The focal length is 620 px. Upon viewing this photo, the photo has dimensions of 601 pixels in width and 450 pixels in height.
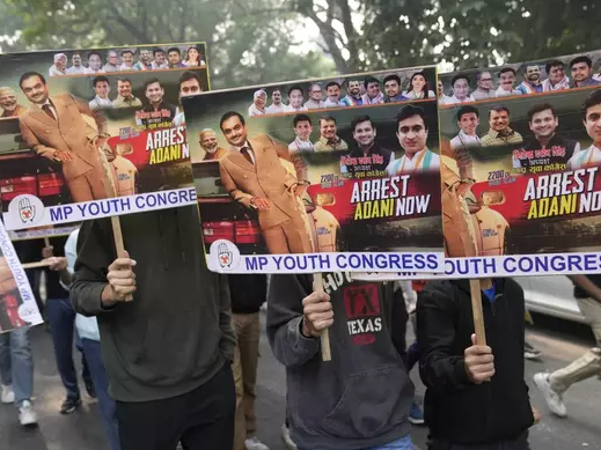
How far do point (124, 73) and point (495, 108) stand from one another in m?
1.37

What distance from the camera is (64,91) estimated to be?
228 centimetres

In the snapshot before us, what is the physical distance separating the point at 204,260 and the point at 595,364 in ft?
10.4

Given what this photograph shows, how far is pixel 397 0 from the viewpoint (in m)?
7.30

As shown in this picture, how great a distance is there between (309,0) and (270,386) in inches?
260

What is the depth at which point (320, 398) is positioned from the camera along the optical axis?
7.31 ft

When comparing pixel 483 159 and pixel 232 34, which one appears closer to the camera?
pixel 483 159

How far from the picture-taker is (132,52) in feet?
7.76

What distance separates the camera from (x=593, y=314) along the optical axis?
13.5 feet

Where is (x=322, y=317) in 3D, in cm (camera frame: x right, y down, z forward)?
(7, 31, 206)

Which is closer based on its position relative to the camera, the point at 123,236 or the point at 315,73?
the point at 123,236

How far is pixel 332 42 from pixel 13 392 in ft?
23.4

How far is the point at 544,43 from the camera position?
23.3 ft

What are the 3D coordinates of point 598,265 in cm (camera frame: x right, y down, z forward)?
(98, 13, 209)

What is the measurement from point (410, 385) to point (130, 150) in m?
1.39

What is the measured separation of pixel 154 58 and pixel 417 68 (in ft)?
3.47

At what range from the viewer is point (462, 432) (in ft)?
7.49

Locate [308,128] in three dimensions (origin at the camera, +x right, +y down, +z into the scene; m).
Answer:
(0.03, -0.32, 2.06)

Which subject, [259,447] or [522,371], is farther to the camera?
[259,447]

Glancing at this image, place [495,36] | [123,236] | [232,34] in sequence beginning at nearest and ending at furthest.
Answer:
[123,236] < [495,36] < [232,34]

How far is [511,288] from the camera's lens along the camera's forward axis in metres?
2.42

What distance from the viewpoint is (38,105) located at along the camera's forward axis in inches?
87.9

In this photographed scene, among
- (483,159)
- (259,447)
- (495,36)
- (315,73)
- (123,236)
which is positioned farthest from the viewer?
(315,73)
